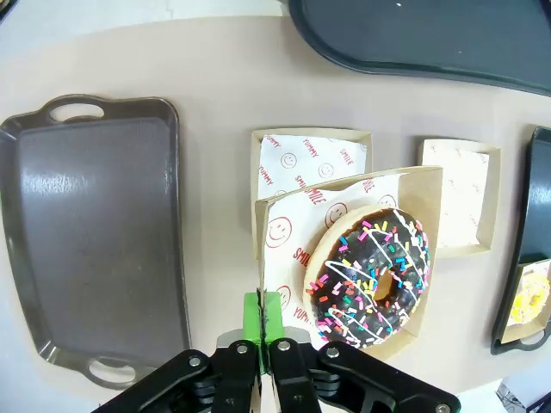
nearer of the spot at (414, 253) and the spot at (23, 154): The spot at (414, 253)
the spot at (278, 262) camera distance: 150 millimeters
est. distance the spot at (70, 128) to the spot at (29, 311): 295 millimeters
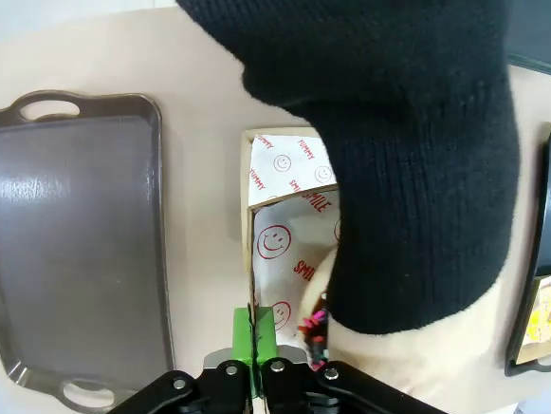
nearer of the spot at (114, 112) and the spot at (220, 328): The spot at (114, 112)
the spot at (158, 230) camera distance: 355 millimeters
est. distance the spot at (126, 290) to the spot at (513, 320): 546 millimeters
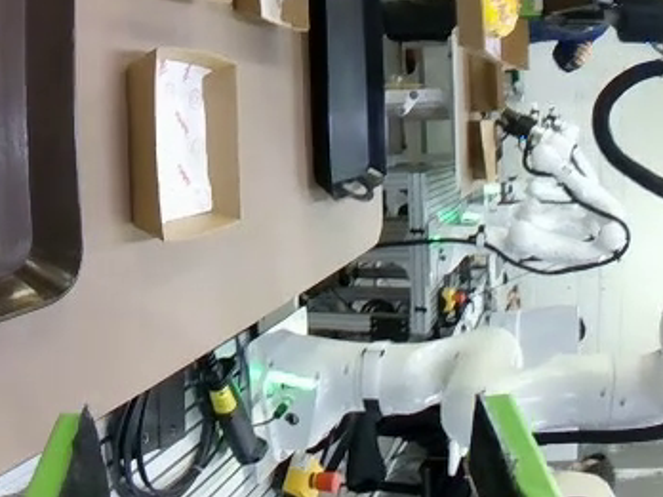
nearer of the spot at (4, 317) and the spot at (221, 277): The spot at (4, 317)
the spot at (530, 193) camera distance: 2623 millimeters
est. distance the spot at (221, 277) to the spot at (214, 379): 285 millimeters
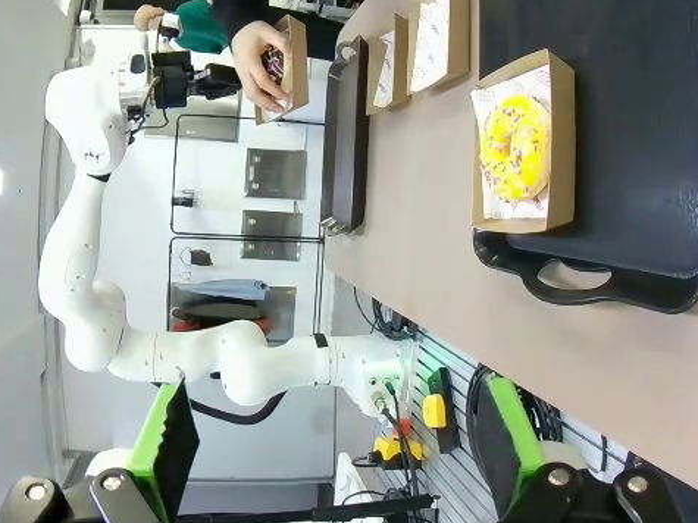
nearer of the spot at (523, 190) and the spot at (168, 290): The spot at (523, 190)
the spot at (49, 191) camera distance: 3647 millimeters
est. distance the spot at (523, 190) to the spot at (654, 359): 180 millimeters
